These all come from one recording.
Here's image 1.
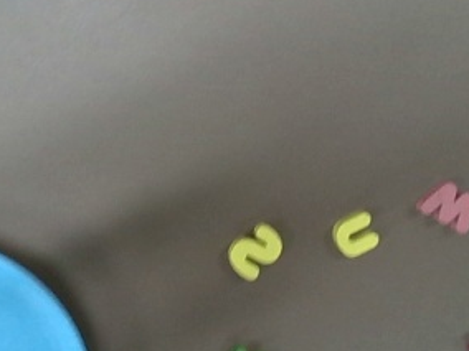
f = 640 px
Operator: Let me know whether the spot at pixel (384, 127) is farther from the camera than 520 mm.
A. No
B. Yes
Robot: A. No
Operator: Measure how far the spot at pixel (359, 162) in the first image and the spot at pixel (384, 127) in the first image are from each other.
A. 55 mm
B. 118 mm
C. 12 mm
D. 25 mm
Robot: D. 25 mm
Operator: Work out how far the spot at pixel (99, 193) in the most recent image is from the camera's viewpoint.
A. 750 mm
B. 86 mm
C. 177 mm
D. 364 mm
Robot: D. 364 mm
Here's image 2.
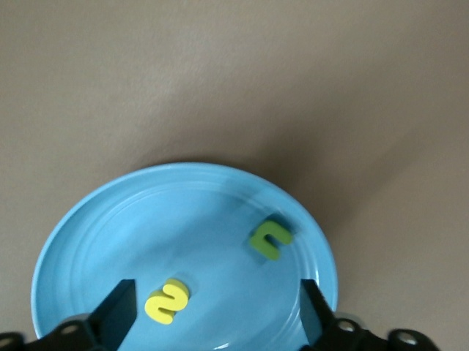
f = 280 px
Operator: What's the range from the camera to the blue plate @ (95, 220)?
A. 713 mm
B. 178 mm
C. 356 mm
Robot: B. 178 mm
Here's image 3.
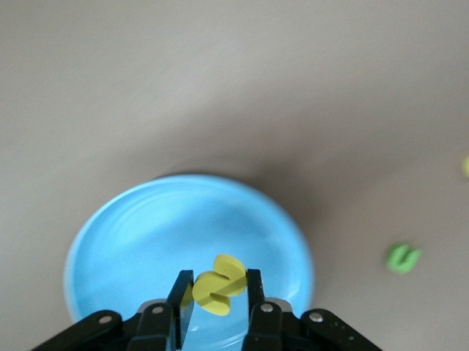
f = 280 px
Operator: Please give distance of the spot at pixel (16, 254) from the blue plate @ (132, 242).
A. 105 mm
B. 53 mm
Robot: A. 105 mm
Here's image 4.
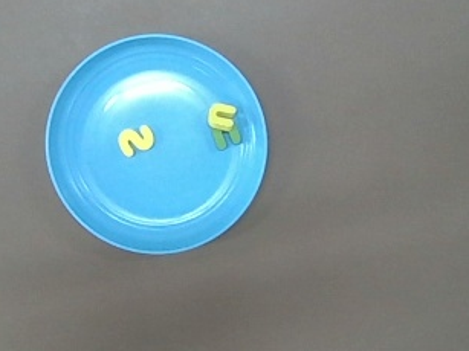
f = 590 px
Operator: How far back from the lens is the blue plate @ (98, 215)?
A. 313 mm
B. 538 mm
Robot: B. 538 mm
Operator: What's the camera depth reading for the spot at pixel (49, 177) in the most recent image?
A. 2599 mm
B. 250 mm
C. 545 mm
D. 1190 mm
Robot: C. 545 mm
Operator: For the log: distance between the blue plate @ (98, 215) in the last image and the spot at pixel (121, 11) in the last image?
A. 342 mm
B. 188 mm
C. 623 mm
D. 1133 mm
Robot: B. 188 mm
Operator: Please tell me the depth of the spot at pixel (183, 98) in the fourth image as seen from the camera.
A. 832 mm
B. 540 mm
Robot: B. 540 mm
